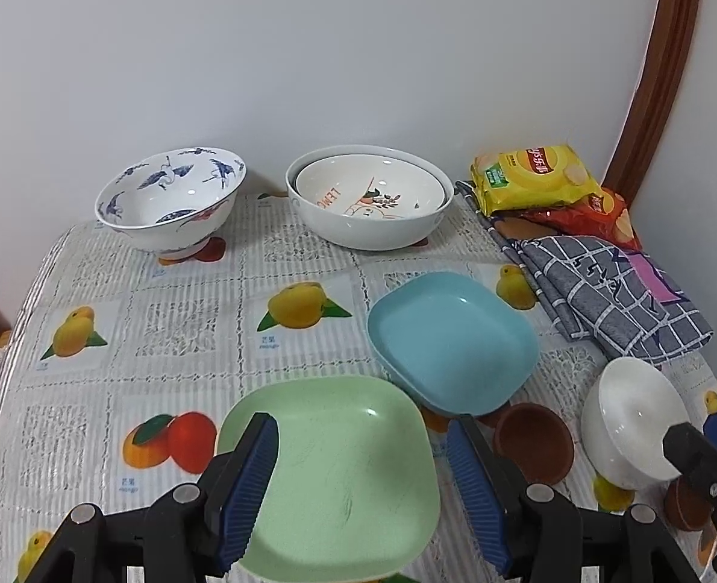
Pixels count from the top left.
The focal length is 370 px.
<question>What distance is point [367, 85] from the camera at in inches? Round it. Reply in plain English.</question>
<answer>That's 17 inches.</answer>
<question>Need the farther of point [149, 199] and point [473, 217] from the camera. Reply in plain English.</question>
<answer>I think point [473, 217].</answer>
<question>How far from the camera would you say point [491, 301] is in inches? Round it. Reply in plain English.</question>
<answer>Maybe 14 inches.</answer>
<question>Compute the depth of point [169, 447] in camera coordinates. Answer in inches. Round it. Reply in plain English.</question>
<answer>I'd estimate 9 inches.</answer>
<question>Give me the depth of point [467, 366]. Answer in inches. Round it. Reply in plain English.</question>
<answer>Its depth is about 12 inches.</answer>
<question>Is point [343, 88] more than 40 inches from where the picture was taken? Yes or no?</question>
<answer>no</answer>
